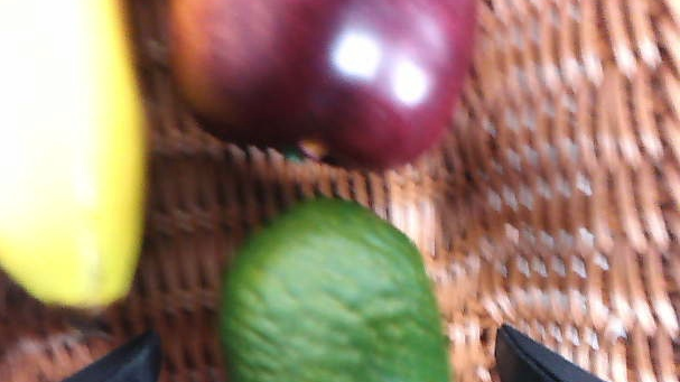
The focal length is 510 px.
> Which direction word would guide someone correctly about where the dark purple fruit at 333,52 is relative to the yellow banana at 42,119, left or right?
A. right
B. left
A
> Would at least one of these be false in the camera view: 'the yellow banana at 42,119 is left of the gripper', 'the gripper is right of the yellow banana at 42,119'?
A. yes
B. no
B
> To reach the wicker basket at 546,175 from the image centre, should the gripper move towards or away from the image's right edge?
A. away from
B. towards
B
